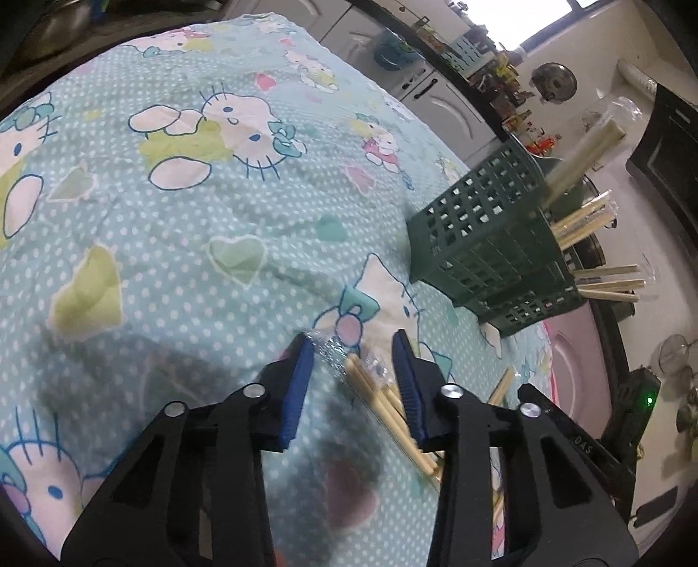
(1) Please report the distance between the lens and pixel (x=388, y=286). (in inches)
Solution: It's about 6.7 inches away.
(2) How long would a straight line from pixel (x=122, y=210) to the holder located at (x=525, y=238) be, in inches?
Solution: I get 8.8 inches.
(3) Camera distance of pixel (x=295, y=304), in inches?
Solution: Looks like 4.8 inches.
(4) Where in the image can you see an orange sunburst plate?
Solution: No orange sunburst plate in view, so I can't say.
